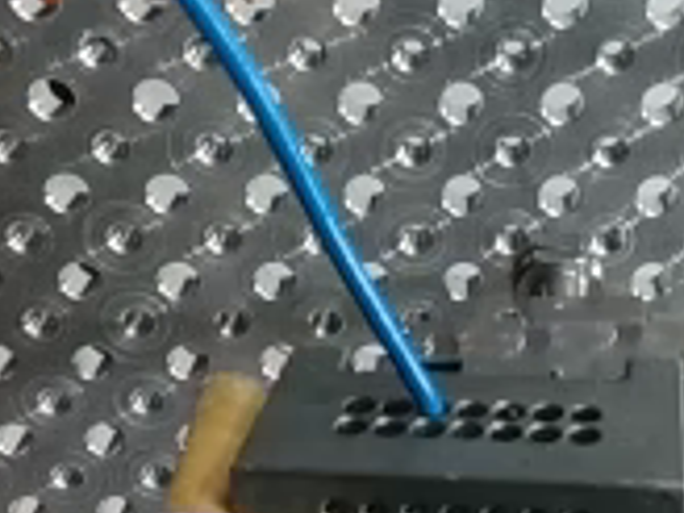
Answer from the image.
Query: what is distance of the point at column 160, row 210 to the camera
A. 0.411 m
B. 0.172 m
C. 0.266 m
Result: C
Query: Is the point at column 419, row 206 nearer than 0.19 m to the camera or not?
A. No
B. Yes
Result: A
Query: How far is it from the point at column 419, row 206 over to the point at column 160, row 210?
A. 0.029 m
B. 0.053 m
Result: B
Query: Is the point at column 35, row 22 more than 0.52 m from where the picture was taken?
A. No
B. Yes
Result: A
Query: In this image, is the point at column 43, row 43 over 0.1 m away from the camera?
A. Yes
B. No
Result: A
Query: How far away does the point at column 344, row 56 sit from the point where this was shot?
A. 0.170 m
B. 0.080 m
C. 0.247 m
D. 0.117 m
Result: C
